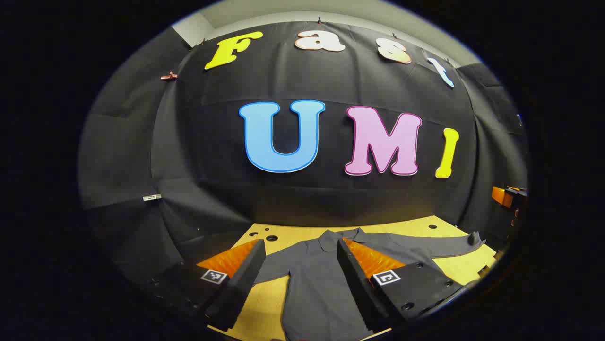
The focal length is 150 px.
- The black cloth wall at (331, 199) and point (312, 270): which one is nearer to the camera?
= point (312, 270)
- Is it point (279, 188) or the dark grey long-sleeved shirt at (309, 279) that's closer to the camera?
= dark grey long-sleeved shirt at (309, 279)
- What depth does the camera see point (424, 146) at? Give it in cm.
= 51.3
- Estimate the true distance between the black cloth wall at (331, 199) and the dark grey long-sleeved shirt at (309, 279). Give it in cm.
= 38.3
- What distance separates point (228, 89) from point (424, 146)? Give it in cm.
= 90.5
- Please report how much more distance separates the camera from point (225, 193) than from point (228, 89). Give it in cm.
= 16.5
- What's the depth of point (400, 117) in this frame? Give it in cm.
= 48.7
